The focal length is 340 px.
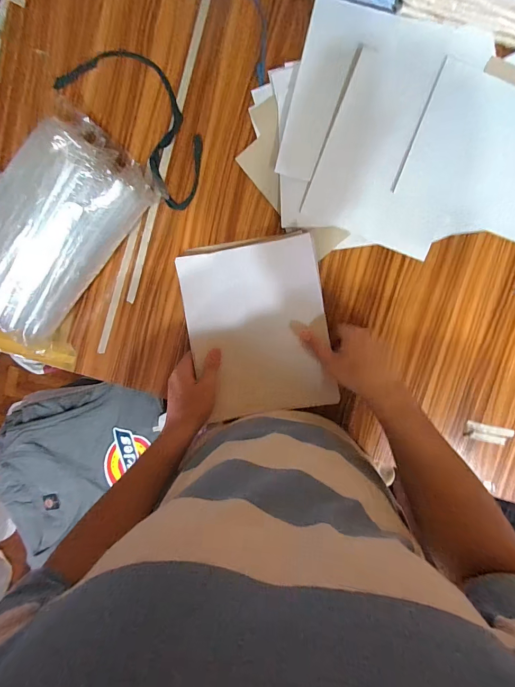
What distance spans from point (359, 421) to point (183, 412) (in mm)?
285

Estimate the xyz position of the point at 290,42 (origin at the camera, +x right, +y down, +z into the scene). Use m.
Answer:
(0.049, -0.447, 0.478)

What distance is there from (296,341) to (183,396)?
18.4 centimetres

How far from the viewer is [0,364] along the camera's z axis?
1405 mm

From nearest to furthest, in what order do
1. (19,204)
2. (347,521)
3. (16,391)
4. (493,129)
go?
(347,521), (19,204), (493,129), (16,391)

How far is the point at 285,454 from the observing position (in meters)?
0.397

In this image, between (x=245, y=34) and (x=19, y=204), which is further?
(x=245, y=34)

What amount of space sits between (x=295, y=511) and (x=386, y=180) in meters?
0.464

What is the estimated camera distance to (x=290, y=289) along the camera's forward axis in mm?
497

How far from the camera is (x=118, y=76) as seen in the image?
0.498 metres

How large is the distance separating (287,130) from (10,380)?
1507 millimetres

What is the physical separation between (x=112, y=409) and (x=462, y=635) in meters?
0.829

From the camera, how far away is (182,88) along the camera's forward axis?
0.498 m

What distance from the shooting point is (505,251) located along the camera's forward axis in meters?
0.503

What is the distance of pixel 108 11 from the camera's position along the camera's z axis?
492 mm

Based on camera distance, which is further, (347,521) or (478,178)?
(478,178)

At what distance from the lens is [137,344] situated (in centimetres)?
55.6

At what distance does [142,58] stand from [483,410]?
0.765 m

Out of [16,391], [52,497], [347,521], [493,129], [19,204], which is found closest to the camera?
[347,521]

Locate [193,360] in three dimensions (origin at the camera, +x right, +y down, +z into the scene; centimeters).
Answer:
(-9.7, 2.4, 51.2)

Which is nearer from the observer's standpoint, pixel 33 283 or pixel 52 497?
pixel 33 283

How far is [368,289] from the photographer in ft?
1.726

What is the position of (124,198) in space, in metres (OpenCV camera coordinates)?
(-0.184, -0.200, 0.455)
